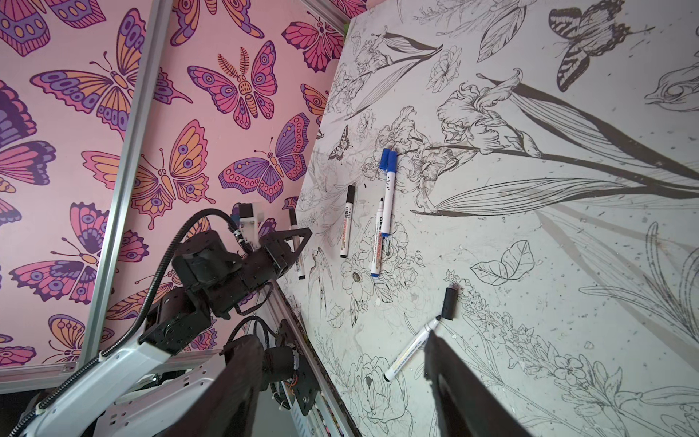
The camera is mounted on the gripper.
Query: As seen from the camera, a string stretched from the gripper to the blue-plugged pen at (391, 153) would run in which direction, right or left?
Result: right
Query: Suppose a hand presses on the camera-view right side of the black cap at (452, 293) and shoves it sideways; will the black cap at (452, 293) go away from the gripper or toward the gripper?
Result: toward the gripper
